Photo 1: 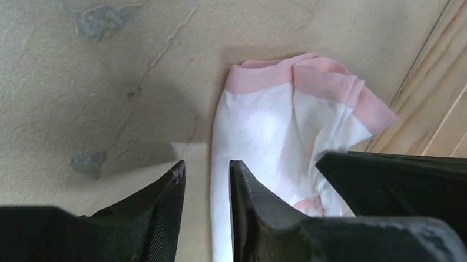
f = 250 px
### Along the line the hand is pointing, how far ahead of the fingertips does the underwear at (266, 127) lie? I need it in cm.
Around 3.0 centimetres

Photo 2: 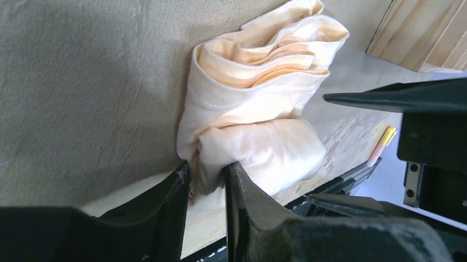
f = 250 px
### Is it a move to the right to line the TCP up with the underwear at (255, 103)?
Yes

